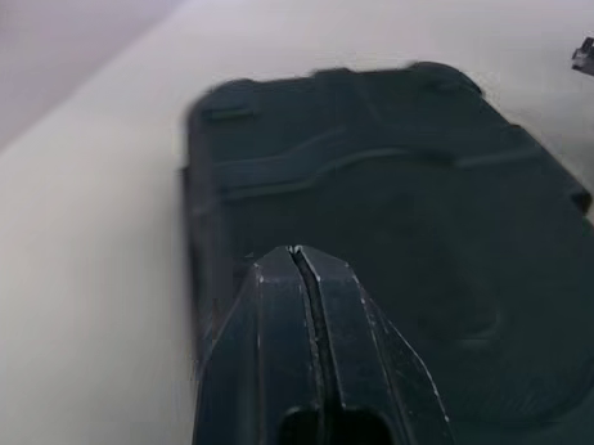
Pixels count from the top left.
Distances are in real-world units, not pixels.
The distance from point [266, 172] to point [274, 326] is 11.0cm.
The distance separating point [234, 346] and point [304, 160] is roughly 11.9cm.
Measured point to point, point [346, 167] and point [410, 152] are 2.5cm apart.
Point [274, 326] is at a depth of 6.5cm.
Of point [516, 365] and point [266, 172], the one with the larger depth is point [266, 172].
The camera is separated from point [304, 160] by 17.8cm.
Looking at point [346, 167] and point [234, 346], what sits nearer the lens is point [234, 346].
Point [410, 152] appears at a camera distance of 18.3cm.
